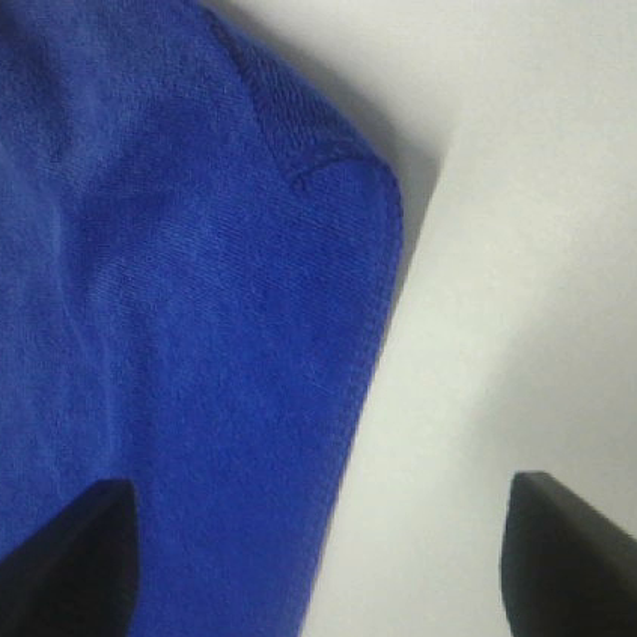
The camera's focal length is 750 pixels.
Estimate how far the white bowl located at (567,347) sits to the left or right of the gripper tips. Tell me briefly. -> I can't find the white bowl in this picture.
Give me the side offset to the towel located at (59,300), measured from the fingertips. Tell me briefly. -> From here, 3 inches to the left.
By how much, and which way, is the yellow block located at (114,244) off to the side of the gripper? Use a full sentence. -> I can't tell, because I don't see any yellow block.
